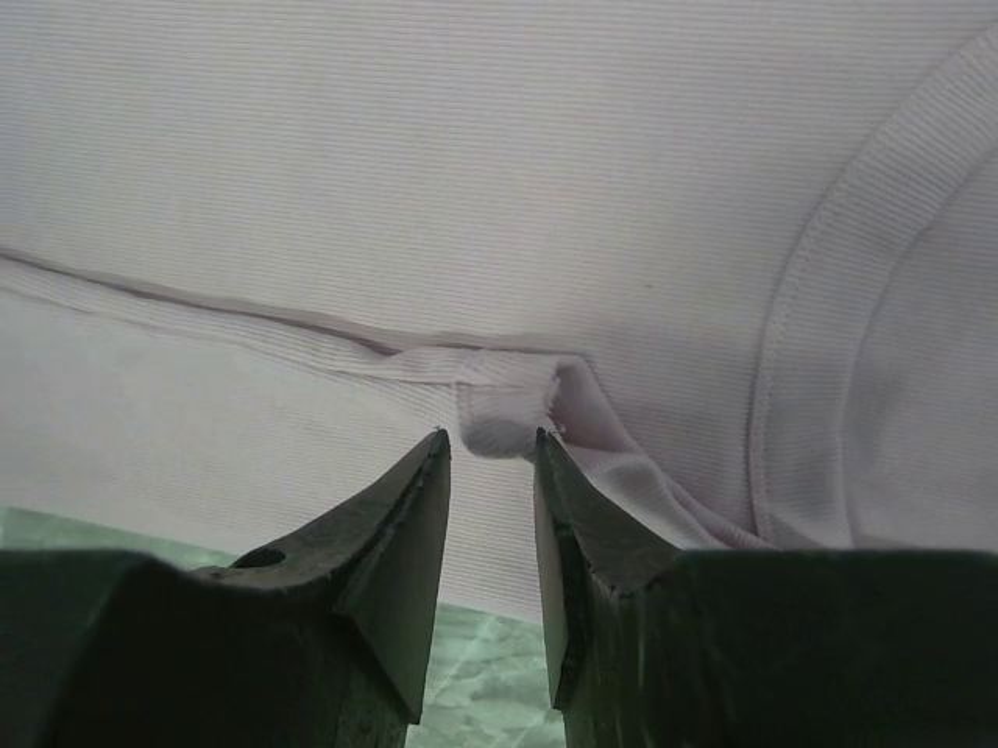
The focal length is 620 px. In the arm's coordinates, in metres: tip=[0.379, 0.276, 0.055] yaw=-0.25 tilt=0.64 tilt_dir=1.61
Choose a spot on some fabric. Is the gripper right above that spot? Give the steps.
Fabric: pixel (711, 201)
Going straight down, the gripper lands at: (510, 415)
Offset right in the image ≈ 0.051 m
Offset up in the image ≈ 0.057 m
Image right, in the arm's axes = (cos(yaw), sin(yaw)) = (cos(-0.25), sin(-0.25)) = (0.969, -0.247)
Image up, in the arm's axes = (-sin(yaw), cos(yaw)) = (0.247, 0.969)
Move = offset right × image right + offset up × image up = 0.051 × (0.969, -0.247) + 0.057 × (0.247, 0.969) = (0.063, 0.043) m
Goal = tip + move = (0.379, 0.276) + (0.063, 0.043) = (0.442, 0.319) m
Length of the move = √(0.063² + 0.043²) = 0.076 m
Lined up (within 0.02 m)? 0.076 ≥ 0.02, so no
